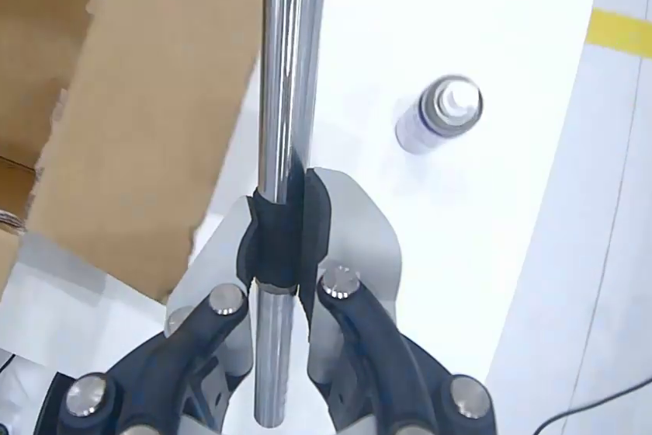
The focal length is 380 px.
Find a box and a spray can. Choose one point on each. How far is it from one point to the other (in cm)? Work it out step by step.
Box: pixel (35, 17), depth ≈ 39.3 cm
Spray can: pixel (445, 111), depth ≈ 25.9 cm
Offset in the image plane ≈ 40.7 cm
Depth offset = 39.3 − 25.9 = 13.4 cm
Distance = √(offset in the image plane² + depth offset²) = √(40.7² + 13.4²) = 42.8 cm
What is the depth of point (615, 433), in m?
0.848
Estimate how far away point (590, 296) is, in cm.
87.1
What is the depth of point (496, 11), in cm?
35.6
